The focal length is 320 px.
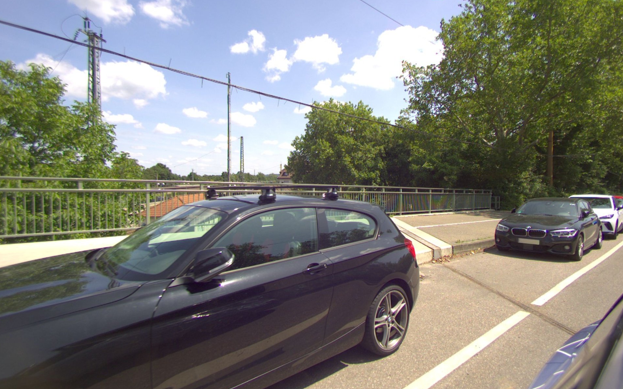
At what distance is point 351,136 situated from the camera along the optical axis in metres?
48.6

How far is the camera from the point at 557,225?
24.6 feet

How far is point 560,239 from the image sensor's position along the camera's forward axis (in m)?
7.40

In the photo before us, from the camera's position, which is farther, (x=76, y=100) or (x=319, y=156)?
(x=319, y=156)

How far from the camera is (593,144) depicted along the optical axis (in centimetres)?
3860

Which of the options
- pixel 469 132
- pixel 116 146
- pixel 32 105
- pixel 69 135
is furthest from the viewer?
pixel 469 132

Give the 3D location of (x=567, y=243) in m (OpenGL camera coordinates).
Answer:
(5.78, -1.07, -7.42)

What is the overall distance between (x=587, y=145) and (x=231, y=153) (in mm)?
48572

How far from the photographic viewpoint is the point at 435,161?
19467 millimetres

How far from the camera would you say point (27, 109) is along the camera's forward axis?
8810 millimetres

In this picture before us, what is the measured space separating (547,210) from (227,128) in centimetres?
5094

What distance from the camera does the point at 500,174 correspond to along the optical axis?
23.5 meters

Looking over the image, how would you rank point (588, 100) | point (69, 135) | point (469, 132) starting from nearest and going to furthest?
point (69, 135), point (588, 100), point (469, 132)

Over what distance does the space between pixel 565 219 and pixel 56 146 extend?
14846mm

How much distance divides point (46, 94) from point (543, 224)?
13.6 metres

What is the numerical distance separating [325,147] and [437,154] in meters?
28.4

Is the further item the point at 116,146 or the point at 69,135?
the point at 116,146

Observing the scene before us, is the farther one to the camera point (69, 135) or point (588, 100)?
point (588, 100)

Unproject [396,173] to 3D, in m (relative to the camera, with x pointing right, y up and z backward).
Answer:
(6.20, 1.52, -23.67)

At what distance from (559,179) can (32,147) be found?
39.6m

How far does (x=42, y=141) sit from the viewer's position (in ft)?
30.8

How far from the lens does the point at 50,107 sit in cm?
930

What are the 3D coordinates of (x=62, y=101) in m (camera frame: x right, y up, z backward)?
(-7.36, 2.66, -9.46)
